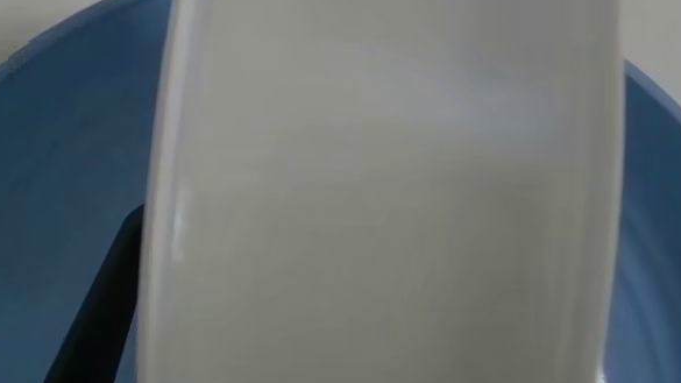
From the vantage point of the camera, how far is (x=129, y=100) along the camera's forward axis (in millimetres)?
169

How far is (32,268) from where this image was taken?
6.30 inches

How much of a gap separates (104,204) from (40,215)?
15mm

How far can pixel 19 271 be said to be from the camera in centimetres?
15.9

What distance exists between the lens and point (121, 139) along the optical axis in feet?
0.553

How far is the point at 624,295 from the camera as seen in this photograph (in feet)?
0.603

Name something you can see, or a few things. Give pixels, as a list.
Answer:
- spool [387,226]

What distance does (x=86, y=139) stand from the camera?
16.5cm

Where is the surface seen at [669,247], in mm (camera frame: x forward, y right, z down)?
(179, 71, 13)

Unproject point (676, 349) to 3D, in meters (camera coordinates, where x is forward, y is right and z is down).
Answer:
(0.179, 0.073, 0.036)

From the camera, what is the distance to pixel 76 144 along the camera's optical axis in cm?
16.4

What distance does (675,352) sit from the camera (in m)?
0.179
